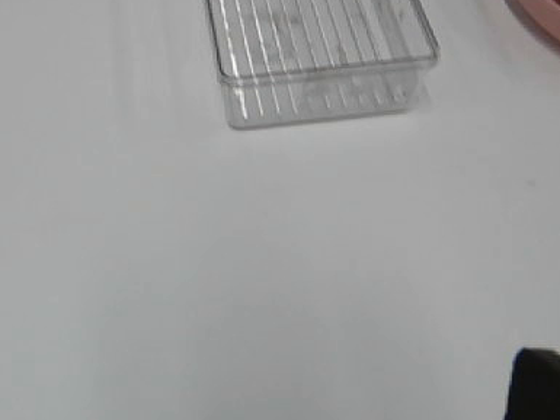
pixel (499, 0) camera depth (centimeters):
53.8
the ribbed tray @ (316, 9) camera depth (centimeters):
52.4
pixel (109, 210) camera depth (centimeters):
41.6
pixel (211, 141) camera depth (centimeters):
45.1
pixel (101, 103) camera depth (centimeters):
46.3
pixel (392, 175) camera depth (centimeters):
44.5
